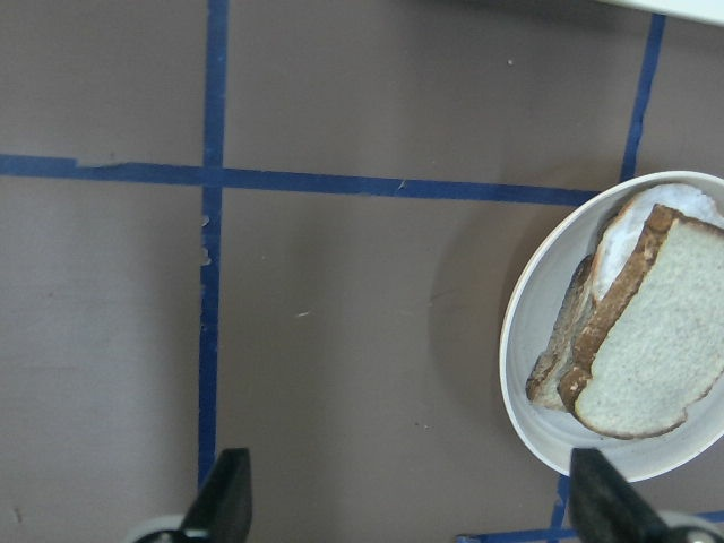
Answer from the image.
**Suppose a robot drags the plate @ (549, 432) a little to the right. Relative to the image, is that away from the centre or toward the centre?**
away from the centre

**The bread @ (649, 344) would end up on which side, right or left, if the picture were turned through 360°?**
right

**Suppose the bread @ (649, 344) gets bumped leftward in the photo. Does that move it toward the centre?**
yes

